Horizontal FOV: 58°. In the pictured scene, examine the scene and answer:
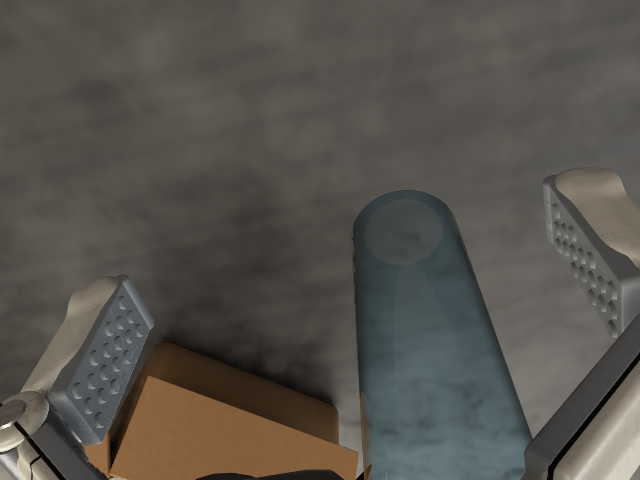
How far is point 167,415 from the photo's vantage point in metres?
0.368

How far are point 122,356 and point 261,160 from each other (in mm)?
244

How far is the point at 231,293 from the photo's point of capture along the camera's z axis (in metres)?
0.413

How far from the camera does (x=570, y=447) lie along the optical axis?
0.068 meters

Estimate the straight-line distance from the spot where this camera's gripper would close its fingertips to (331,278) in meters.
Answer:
0.276

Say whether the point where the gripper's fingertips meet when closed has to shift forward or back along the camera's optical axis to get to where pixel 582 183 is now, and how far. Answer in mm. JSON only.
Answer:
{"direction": "back", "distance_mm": 21}

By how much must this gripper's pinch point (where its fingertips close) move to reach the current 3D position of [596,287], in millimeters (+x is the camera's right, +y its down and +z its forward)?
(45, 5, -30)

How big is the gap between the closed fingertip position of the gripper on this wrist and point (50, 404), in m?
0.064

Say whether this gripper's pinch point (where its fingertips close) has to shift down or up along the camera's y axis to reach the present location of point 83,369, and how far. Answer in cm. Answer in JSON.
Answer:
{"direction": "down", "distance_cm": 2.2}

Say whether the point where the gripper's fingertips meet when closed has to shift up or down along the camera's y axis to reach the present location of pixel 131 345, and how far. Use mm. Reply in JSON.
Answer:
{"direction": "down", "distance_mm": 21}

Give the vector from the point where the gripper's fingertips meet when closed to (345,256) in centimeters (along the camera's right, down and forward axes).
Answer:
(1.5, 0.8, 26.5)

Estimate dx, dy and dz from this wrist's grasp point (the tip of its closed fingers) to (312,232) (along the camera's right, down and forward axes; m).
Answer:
(-0.008, -0.008, 0.255)

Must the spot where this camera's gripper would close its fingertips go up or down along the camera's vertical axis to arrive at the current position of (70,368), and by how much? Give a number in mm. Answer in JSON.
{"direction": "down", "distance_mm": 21}

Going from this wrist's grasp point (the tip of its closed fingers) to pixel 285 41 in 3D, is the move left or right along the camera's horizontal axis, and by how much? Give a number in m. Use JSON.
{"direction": "left", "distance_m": 0.021}

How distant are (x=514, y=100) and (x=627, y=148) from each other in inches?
3.11

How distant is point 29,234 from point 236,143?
16.0cm

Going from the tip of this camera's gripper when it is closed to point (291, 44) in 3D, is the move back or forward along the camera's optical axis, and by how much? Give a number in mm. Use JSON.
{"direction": "forward", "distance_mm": 188}

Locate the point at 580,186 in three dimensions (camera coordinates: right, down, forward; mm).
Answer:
(49, -10, 108)

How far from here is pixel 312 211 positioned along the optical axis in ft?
1.231

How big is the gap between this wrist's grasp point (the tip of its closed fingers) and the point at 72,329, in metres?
0.056
